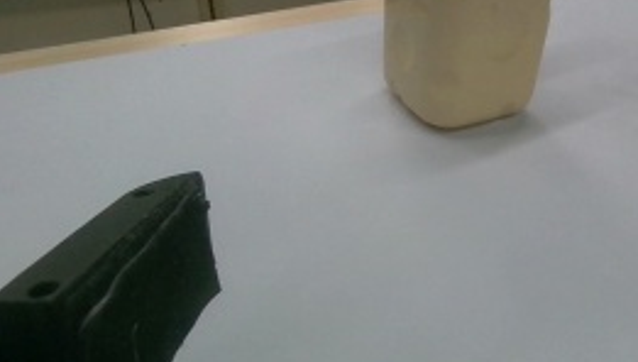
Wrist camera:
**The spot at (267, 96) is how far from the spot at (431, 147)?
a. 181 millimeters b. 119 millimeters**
b

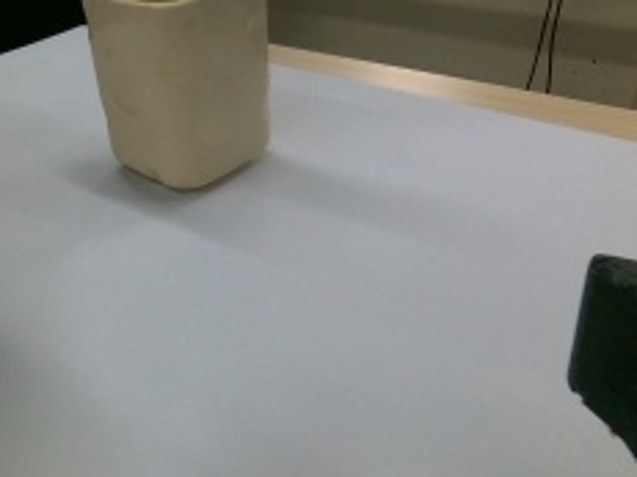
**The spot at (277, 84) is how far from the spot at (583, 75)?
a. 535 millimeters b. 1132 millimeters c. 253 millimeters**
b

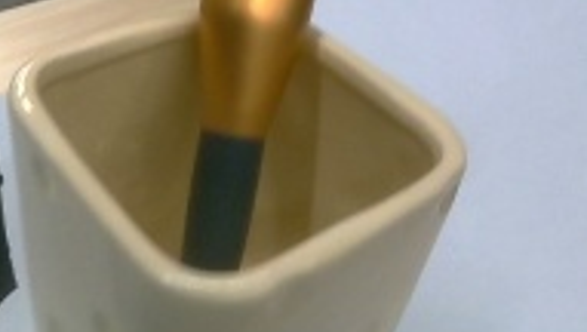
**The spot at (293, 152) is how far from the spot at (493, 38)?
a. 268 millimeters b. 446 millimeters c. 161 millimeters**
a

